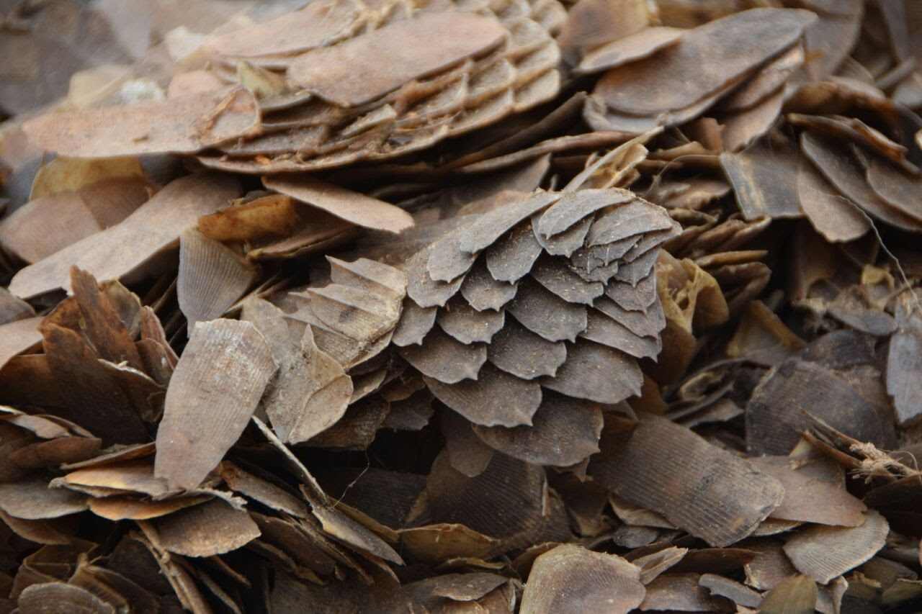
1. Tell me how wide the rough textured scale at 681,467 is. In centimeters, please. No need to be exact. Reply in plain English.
To fit around the rough textured scale at 681,467, the fingers should spread 2 centimeters.
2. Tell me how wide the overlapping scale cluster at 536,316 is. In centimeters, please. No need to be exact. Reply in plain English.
To fit around the overlapping scale cluster at 536,316, the fingers should spread 6 centimeters.
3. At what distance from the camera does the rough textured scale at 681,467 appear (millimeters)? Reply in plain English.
The rough textured scale at 681,467 is at a depth of 355 millimeters.
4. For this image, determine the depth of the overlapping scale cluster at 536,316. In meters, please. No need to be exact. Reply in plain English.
The overlapping scale cluster at 536,316 has a depth from the camera of 0.34 meters.
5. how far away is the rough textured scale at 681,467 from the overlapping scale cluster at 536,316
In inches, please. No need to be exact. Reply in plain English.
The 3D distance between the overlapping scale cluster at 536,316 and the rough textured scale at 681,467 comes to 2 inches.
